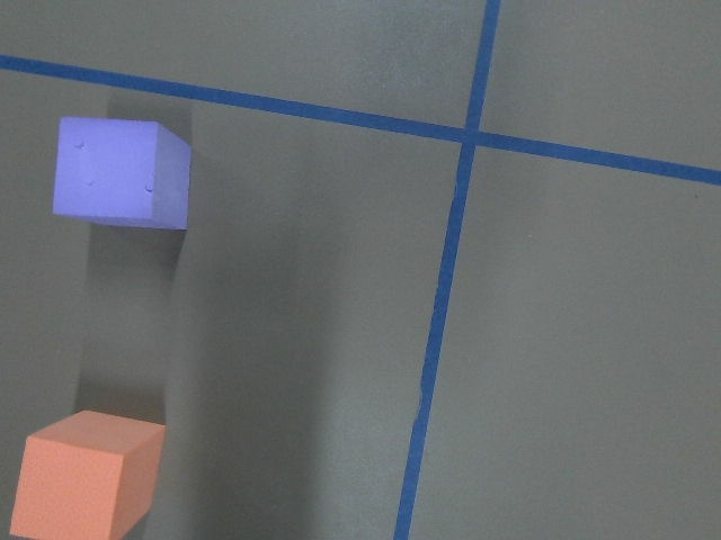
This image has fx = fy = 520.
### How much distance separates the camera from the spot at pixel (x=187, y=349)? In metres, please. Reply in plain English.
The distance from the camera to the spot at pixel (x=187, y=349) is 0.37 metres.

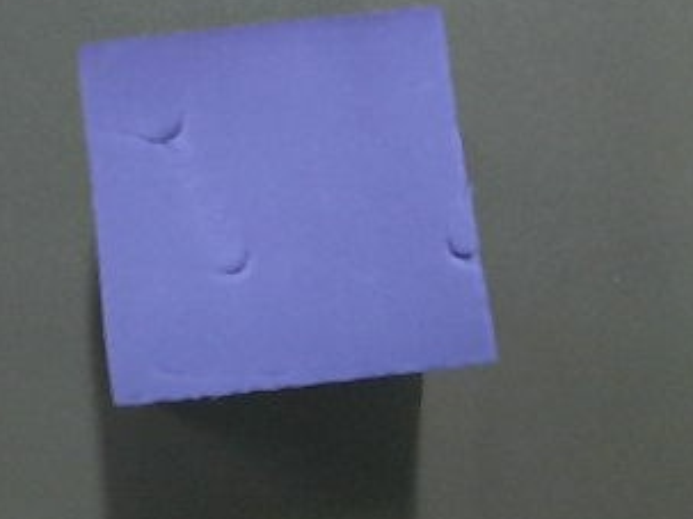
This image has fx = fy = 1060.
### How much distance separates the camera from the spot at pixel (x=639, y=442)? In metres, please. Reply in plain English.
The distance from the camera to the spot at pixel (x=639, y=442) is 0.23 metres.

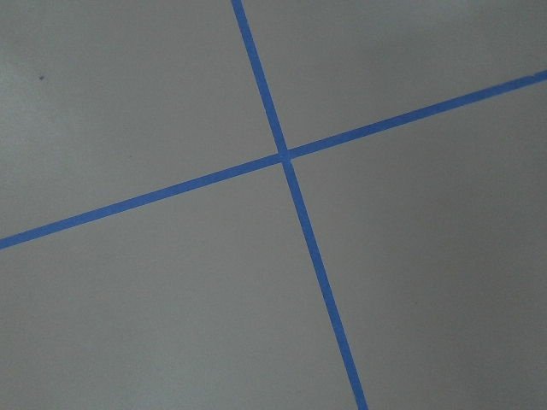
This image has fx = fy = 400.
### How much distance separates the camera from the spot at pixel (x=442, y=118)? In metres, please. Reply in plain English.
The distance from the camera to the spot at pixel (x=442, y=118) is 0.40 metres.

